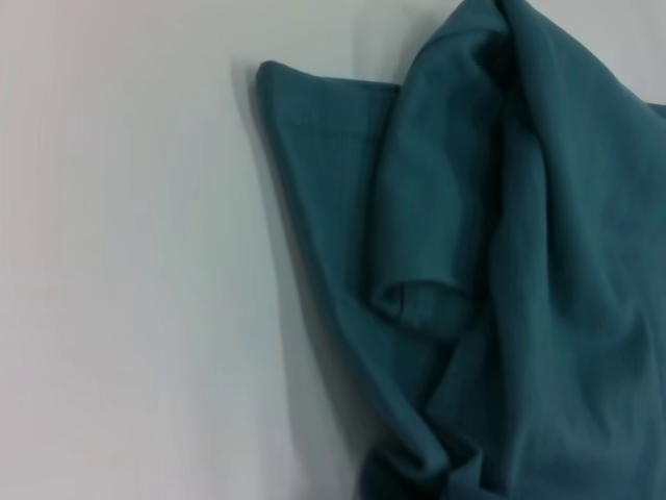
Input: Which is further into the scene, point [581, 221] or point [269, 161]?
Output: Point [581, 221]
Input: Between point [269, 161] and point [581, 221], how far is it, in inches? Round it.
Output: About 5 inches
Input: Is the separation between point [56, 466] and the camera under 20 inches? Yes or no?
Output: Yes
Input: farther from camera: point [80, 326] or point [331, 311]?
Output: Point [331, 311]
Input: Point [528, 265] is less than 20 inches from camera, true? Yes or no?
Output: Yes
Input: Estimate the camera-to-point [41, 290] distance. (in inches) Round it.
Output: About 7 inches
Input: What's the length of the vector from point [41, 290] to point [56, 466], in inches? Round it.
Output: About 2 inches
